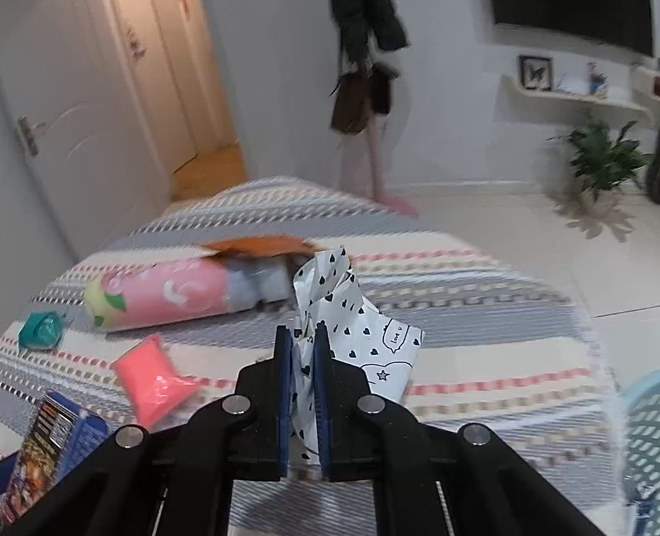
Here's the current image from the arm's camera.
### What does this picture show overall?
A black gripper holds a crumpled white piece with a heart print over a table with a striped cover, with a pink bottle-shaped item and other small things nearby in a home.

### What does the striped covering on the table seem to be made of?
Woven fabric

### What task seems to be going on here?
The gripper seems to be picking up a crumpled, heart-patterned item from the table.

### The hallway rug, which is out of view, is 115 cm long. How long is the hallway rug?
The hallway rug is 115 cm long.

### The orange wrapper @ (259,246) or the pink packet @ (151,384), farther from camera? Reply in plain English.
It's the orange wrapper.

